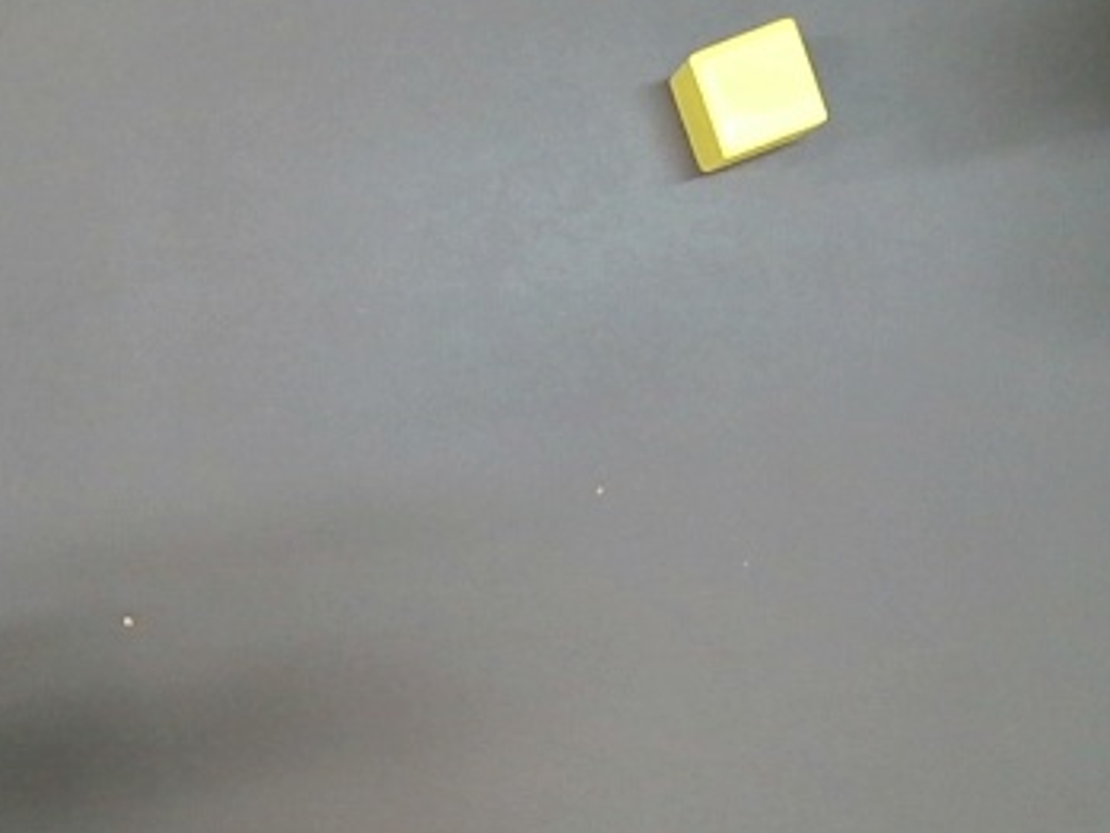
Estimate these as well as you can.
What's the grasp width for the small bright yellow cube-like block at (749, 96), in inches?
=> approx. 2.4 inches
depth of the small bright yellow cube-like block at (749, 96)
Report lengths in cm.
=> approx. 54.8 centimetres
